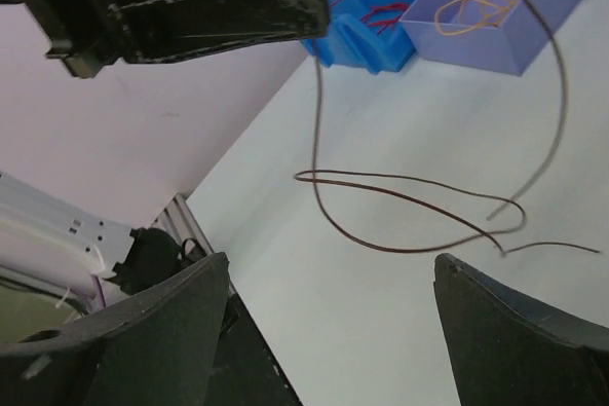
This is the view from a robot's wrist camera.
Operator: Give me the side offset to the purple bin @ x=505, y=47, measured from the fingertips. [millimeters] Return JSON. Count right as positive.
Robot: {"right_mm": 190}
